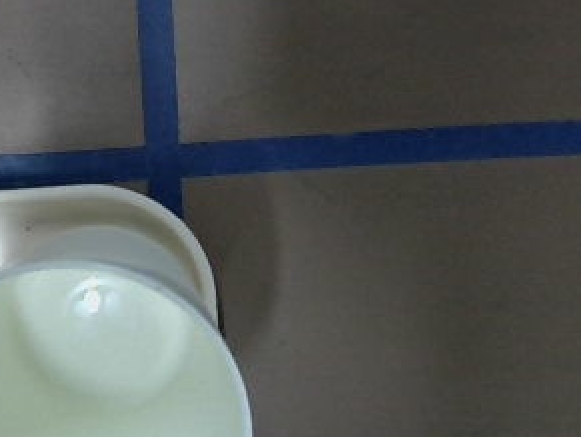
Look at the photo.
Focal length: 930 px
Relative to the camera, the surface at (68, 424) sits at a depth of 27 centimetres.
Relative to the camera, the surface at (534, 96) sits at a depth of 27 centimetres.
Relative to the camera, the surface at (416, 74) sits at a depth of 27 centimetres.
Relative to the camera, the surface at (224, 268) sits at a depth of 27 centimetres.
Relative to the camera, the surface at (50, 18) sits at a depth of 25 centimetres.
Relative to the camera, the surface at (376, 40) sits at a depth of 26 centimetres.
